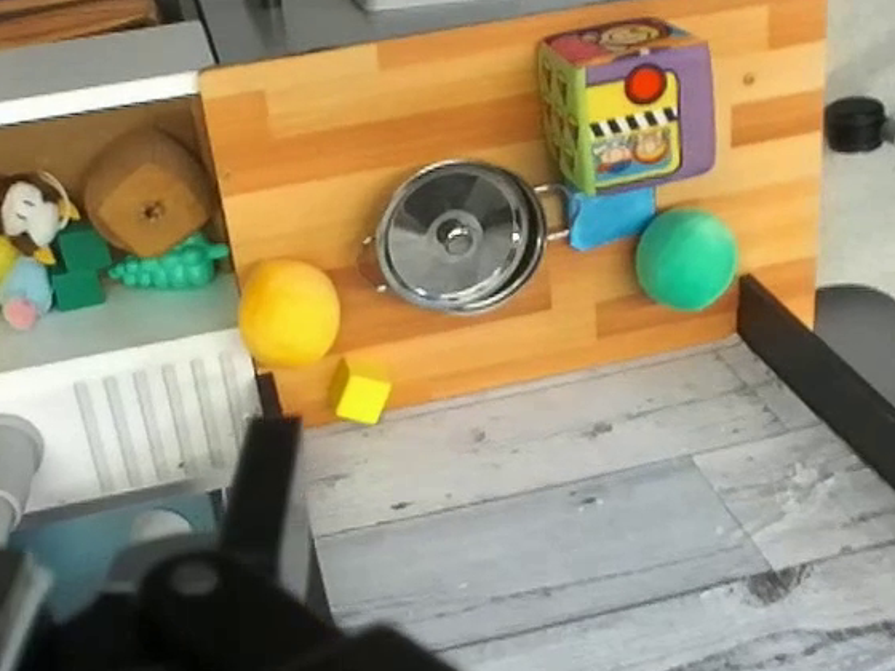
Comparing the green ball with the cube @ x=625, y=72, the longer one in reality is the cube.
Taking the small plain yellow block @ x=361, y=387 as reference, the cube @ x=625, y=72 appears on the right side in the photo.
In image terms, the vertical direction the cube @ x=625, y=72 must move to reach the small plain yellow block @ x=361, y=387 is down.
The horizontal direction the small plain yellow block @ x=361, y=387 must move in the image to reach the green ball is right.
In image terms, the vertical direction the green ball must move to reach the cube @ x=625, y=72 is up.
